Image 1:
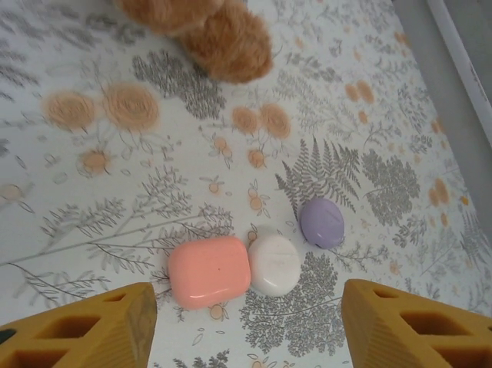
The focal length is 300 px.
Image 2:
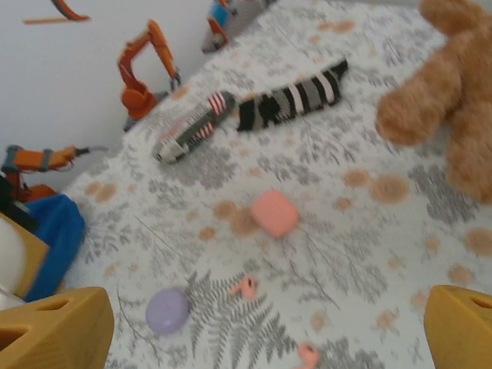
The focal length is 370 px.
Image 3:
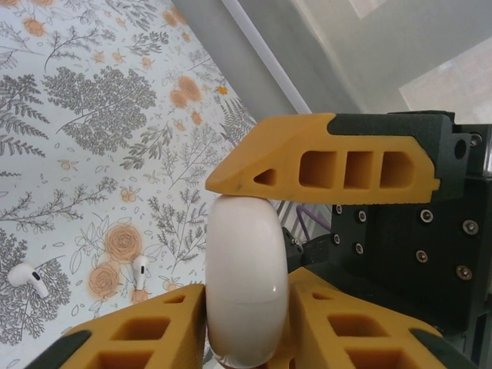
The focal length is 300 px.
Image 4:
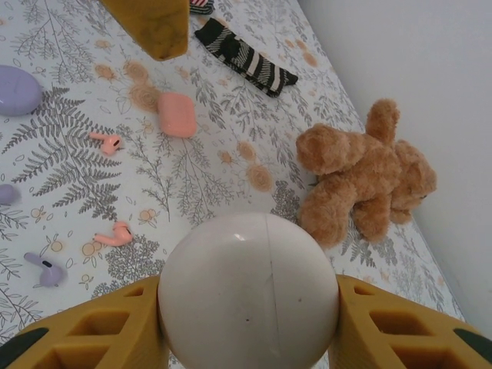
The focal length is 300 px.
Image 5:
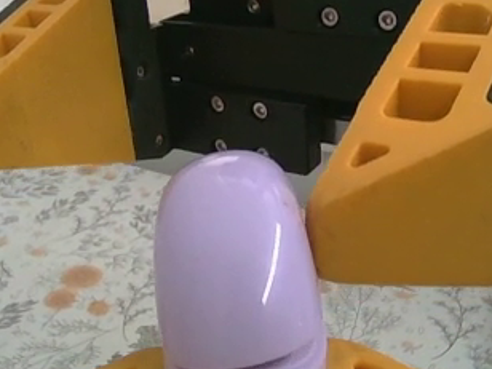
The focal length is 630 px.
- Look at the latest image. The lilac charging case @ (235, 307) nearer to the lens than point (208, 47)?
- Yes
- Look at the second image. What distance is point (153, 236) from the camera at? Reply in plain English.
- Its depth is about 20.3 inches.
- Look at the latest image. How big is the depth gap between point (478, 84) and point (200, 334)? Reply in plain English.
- It's 1.1 inches farther away.
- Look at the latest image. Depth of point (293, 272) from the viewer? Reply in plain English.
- That's 3.0 inches.
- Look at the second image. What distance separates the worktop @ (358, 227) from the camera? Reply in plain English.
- 15.5 inches.
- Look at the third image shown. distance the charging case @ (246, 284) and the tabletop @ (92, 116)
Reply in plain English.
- Straight line: 12.9 inches.
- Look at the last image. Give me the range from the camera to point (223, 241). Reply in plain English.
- 2.9 inches.
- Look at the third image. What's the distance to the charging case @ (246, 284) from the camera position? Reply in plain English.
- 2.7 inches from the camera.
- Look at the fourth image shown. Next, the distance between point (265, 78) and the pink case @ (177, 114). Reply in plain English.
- Estimated: 7.8 inches.
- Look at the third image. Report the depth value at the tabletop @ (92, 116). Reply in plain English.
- About 13.2 inches from the camera.
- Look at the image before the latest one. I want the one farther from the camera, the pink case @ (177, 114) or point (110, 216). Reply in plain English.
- The pink case @ (177, 114), I'd say.
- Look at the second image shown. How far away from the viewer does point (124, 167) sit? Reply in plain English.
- It's 25.5 inches away.
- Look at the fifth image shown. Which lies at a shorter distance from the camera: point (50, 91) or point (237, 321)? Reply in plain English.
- Looks like point (237, 321).
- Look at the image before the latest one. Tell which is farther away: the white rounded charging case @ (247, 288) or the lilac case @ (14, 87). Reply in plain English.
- The lilac case is more distant.
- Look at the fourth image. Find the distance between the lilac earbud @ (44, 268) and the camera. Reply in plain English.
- I'd say 9.5 inches.
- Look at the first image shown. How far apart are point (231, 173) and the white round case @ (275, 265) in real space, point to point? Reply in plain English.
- 3.4 inches
